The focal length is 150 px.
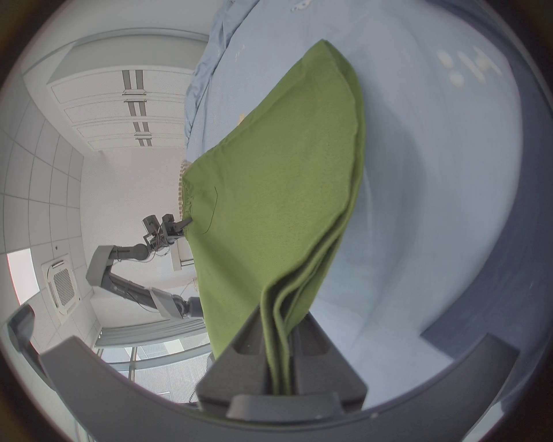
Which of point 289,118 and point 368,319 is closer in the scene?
point 368,319

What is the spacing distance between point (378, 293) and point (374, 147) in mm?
103

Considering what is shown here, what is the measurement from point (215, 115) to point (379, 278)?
0.54 meters

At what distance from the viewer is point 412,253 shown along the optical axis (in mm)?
71

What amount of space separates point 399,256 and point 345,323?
3.04 inches

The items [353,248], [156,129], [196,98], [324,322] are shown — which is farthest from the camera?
[156,129]

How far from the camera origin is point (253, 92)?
20.1 cm

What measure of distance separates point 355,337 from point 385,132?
0.16 metres

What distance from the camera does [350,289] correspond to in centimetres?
10.7

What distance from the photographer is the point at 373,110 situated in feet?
0.26

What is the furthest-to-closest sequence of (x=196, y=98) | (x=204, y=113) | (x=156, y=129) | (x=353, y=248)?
(x=156, y=129)
(x=196, y=98)
(x=204, y=113)
(x=353, y=248)

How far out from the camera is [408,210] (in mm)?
72

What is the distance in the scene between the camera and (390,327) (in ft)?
0.26

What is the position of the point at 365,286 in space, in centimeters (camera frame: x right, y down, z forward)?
(6.7, 4.9, 9.7)

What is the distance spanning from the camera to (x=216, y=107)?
375 millimetres

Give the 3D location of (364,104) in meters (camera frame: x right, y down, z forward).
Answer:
(0.063, -0.083, 0.079)

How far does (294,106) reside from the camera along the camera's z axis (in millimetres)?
113

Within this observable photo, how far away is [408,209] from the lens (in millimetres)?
72

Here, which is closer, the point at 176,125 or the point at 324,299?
the point at 324,299

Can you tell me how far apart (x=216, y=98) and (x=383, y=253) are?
575mm

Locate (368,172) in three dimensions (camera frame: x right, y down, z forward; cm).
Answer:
(6.3, -3.4, 9.0)

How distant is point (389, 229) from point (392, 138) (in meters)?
0.06

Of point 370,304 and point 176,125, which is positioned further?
point 176,125
